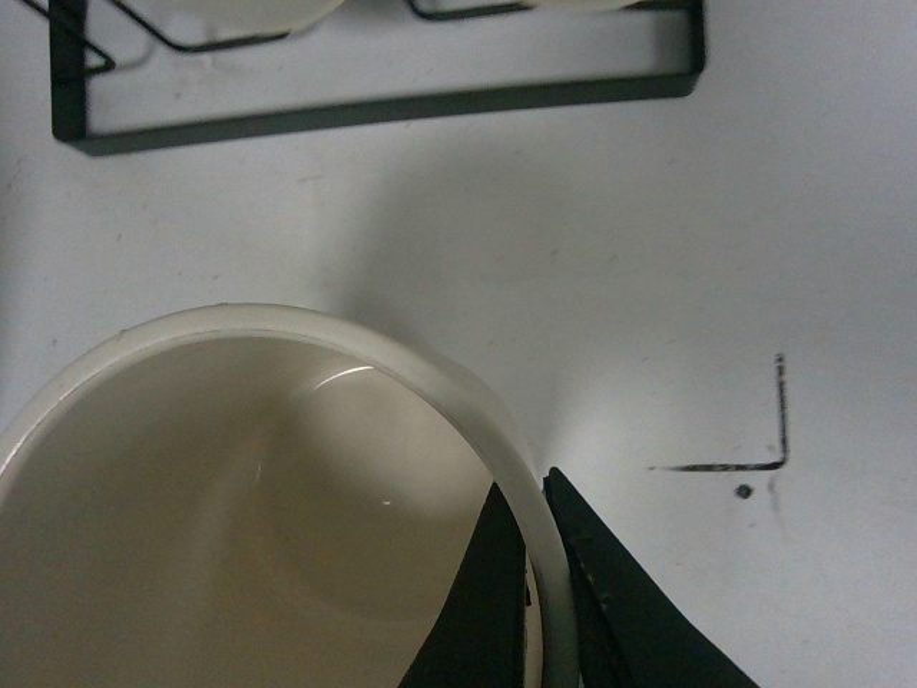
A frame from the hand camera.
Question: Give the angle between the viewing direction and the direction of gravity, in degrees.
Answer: 9

